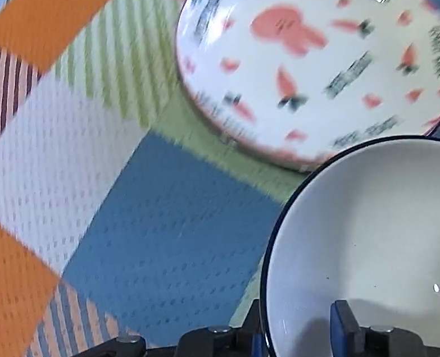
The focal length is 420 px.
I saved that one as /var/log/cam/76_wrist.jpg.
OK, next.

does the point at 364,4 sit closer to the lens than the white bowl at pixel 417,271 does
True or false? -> false
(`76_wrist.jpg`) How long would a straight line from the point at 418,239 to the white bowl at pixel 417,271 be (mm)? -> Straight line: 14 mm.
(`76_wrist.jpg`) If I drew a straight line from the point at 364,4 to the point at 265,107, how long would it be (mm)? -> Roughly 131 mm.
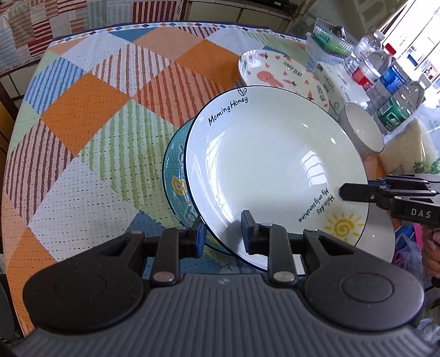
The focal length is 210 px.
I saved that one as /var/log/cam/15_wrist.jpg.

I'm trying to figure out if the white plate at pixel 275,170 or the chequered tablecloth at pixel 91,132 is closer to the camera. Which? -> The white plate, by the look of it.
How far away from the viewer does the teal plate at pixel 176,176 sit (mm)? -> The depth is 214 mm.
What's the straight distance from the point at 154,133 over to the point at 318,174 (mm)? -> It comes to 214 mm.
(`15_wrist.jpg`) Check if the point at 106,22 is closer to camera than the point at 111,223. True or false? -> false
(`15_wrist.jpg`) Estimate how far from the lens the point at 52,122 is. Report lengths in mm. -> The depth is 232 mm.
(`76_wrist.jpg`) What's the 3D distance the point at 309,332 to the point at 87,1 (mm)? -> approx 366 mm
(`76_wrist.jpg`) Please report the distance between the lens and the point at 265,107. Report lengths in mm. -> 278 mm, roughly.
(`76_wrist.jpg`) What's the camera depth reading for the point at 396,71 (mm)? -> It's about 286 mm away.
